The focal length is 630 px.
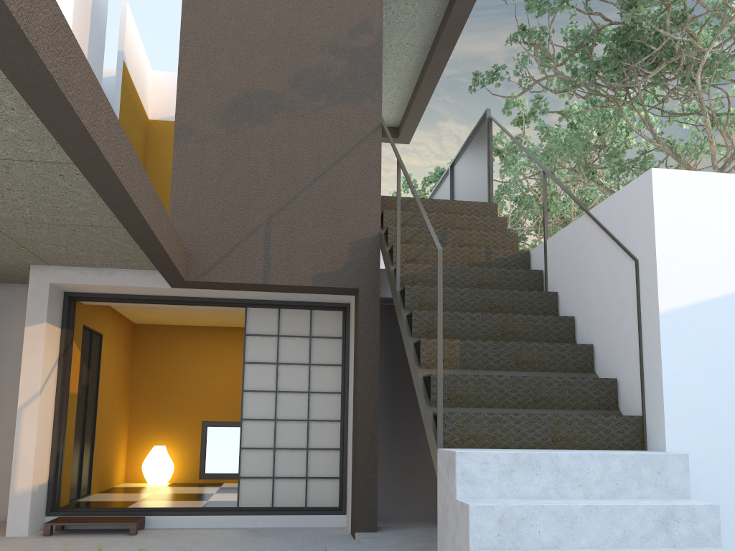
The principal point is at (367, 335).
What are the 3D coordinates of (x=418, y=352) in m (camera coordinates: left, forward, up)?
(-0.33, 4.03, -0.11)

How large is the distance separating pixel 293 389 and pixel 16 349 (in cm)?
262

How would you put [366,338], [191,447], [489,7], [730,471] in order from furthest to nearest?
[489,7] > [191,447] > [366,338] > [730,471]

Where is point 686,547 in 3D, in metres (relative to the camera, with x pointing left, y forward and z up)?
(-1.40, 2.78, -0.93)

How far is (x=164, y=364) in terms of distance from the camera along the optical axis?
837 cm

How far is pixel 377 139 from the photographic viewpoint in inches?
217

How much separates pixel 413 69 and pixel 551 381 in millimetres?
5473

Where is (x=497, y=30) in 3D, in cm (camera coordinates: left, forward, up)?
(-384, 1870, 900)

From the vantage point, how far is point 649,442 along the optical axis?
132 inches

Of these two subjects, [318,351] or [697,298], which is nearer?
[697,298]

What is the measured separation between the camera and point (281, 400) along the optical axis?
5.86m

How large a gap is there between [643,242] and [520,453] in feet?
4.70

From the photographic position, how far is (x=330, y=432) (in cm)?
588

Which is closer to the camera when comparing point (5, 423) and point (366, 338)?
point (366, 338)

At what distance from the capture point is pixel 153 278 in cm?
539

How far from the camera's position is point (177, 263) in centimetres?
473

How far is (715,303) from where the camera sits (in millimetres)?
3365

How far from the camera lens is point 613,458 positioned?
3.00 meters

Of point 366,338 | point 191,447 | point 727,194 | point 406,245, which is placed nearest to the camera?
point 727,194

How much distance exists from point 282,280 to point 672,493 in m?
3.31

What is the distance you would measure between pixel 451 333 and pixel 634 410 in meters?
1.19

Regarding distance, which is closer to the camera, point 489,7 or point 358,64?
point 358,64

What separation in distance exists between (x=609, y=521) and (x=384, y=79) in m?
6.70
